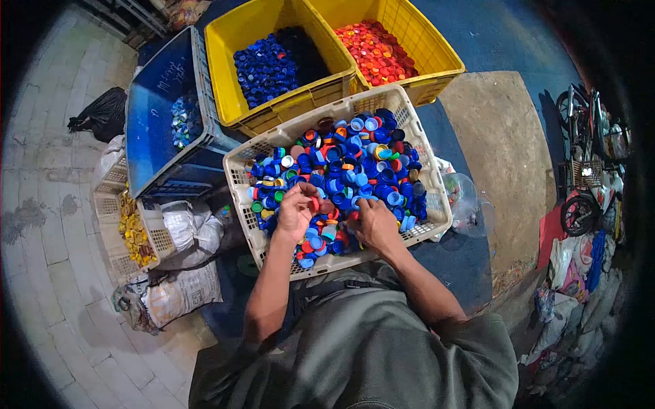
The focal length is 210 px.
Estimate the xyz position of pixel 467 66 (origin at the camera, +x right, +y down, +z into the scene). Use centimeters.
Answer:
(127.2, -121.0, 116.3)

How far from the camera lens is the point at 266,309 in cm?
36.4

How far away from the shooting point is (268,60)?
2.366 feet

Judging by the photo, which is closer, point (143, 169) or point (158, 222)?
point (143, 169)

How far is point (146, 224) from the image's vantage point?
1.813 feet

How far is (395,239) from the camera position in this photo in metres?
0.387

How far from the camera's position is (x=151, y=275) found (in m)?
0.914

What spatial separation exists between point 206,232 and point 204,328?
1004 mm

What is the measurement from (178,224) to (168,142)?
0.375 metres

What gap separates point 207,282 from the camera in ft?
4.095

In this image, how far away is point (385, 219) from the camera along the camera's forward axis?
39.5cm

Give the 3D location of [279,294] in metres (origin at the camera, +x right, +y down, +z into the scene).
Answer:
(-0.081, 0.175, 0.384)

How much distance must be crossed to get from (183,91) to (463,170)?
182.3 cm

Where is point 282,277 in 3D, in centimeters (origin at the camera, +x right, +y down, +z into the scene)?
(-7.4, 14.1, 39.1)

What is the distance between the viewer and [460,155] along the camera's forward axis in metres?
1.225

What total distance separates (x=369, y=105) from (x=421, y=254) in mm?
1138

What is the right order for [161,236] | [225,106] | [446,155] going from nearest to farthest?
[225,106] < [161,236] < [446,155]

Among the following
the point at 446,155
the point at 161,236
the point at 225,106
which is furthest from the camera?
the point at 446,155

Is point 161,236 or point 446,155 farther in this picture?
point 446,155

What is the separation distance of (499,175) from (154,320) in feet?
8.498

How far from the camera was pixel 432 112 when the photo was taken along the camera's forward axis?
3.972 ft

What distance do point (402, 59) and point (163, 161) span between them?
1.194 metres
